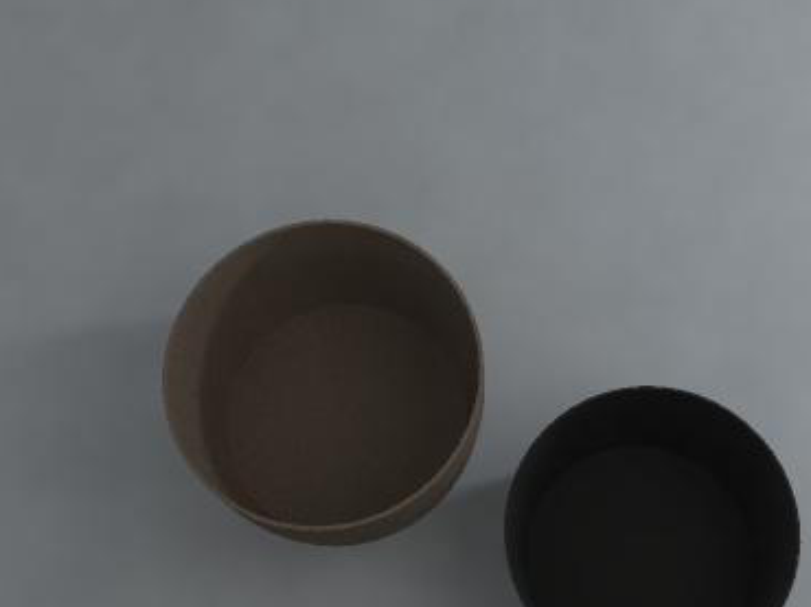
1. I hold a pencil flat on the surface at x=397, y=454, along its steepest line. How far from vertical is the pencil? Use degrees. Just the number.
90
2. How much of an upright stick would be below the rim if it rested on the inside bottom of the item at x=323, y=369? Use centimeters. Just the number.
11.8
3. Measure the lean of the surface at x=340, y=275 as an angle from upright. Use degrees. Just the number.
8
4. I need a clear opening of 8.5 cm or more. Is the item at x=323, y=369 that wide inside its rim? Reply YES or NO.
YES
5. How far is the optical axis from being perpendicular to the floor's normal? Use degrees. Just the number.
72
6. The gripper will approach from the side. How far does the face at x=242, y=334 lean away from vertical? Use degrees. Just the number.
11
